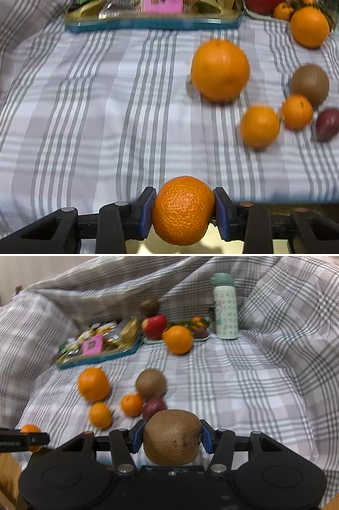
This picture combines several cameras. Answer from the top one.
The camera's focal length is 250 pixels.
Query: From the camera's point of view, is the plaid bedcloth seen at [84, 117] or the fruit plate seen at [254, 14] farther away?
Result: the fruit plate
Query: Would you mind estimating how wide the small mandarin seen at [182, 210] is?
Result: about 3.1 cm
